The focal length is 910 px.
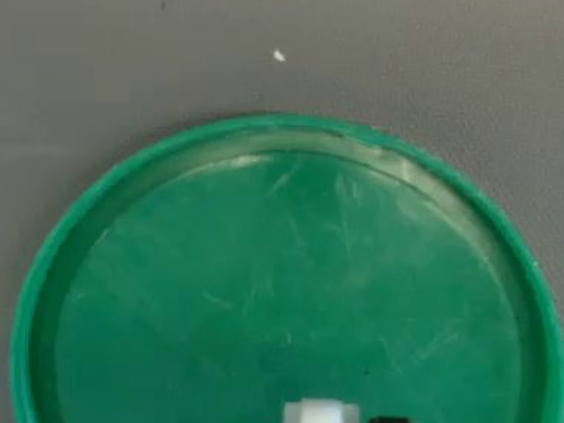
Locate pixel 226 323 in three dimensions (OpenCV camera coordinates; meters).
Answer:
(-0.009, 0.019, 0.152)

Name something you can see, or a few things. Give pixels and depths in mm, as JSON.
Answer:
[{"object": "green lid", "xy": [289, 337], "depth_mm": 152}]

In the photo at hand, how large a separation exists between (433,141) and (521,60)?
0.059 feet

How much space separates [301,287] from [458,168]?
3.2 cm

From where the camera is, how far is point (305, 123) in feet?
0.47

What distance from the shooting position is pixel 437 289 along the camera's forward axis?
149 mm

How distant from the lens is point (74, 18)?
14.4 centimetres

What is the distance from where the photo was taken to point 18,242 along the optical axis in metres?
0.15

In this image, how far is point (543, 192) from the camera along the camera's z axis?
0.15 m

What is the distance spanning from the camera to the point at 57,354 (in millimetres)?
155

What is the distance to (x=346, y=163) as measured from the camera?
0.473 feet

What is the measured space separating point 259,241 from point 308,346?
20 mm

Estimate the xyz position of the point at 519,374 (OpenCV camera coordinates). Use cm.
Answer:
(3.9, 2.7, 15.1)

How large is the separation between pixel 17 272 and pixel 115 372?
0.078ft

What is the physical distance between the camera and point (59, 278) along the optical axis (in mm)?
151
